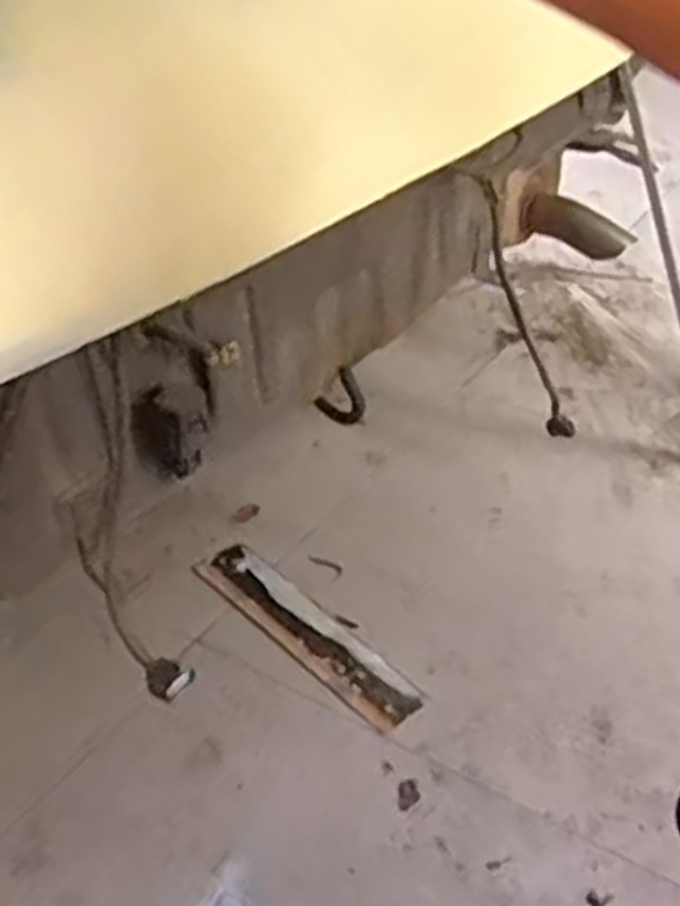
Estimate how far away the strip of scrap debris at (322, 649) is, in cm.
111.7
